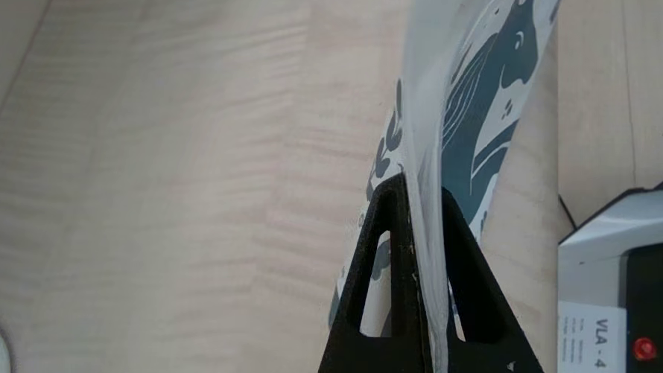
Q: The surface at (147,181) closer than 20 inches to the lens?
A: Yep.
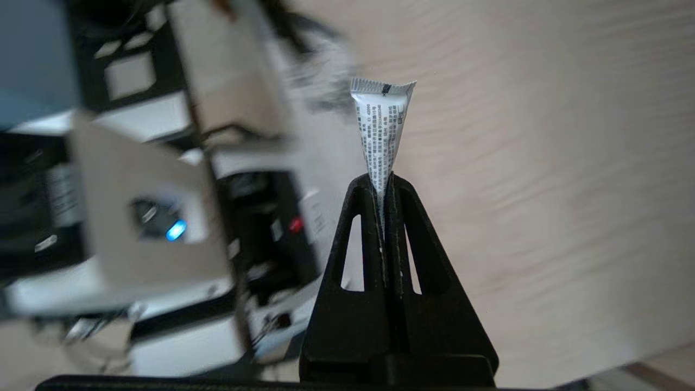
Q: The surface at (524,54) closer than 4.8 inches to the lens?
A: Nope.
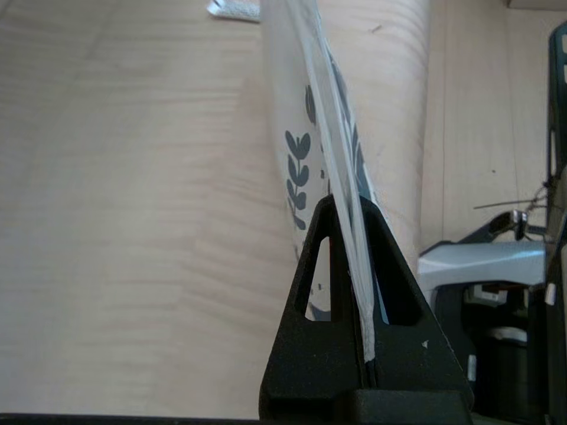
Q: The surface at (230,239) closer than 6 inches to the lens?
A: Nope.
